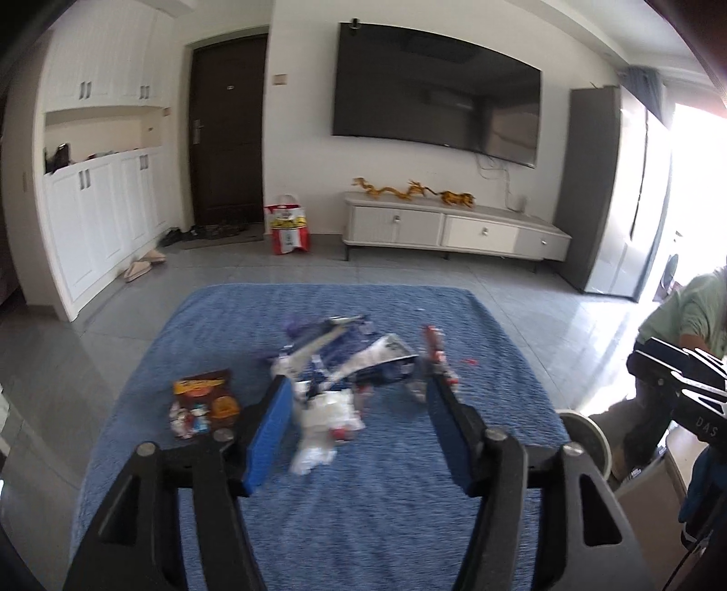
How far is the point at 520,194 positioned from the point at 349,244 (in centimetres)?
146.7

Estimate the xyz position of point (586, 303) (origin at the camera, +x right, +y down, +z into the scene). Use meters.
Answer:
(1.701, -0.026, 1.585)

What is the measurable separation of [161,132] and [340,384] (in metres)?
2.957

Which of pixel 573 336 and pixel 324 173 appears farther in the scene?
pixel 324 173

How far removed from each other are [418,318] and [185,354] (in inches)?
15.15

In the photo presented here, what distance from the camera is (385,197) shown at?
5.657 ft

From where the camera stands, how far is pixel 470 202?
5.829 ft

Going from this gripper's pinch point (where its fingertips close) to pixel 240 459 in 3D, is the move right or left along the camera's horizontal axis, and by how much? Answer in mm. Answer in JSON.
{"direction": "left", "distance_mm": 34}

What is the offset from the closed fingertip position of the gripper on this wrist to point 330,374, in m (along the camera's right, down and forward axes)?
(-0.033, 0.042, 0.177)

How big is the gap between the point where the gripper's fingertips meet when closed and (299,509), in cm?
17.8

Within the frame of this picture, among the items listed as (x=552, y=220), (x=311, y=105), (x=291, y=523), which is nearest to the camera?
(x=291, y=523)

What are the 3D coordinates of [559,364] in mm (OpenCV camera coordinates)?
(931, 272, 1040)

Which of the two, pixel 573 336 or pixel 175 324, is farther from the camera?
pixel 573 336

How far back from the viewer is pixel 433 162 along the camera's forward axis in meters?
1.746

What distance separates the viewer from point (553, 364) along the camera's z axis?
1.042 meters

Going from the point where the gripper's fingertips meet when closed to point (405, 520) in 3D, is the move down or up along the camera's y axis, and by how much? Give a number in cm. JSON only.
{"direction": "down", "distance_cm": 16.2}

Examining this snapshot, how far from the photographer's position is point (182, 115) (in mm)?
1805

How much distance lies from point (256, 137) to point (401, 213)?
1.633 meters

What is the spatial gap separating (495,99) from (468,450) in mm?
2260

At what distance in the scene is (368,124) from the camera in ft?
5.100

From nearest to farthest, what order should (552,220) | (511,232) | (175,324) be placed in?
(175,324), (511,232), (552,220)

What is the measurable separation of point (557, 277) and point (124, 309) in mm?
3190

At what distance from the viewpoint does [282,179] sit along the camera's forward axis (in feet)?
5.905

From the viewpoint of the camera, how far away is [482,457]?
0.223 feet

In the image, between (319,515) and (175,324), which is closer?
(319,515)

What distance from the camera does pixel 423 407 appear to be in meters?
0.317

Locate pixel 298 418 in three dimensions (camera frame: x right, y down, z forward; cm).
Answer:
(-6.6, 12.0, 27.8)
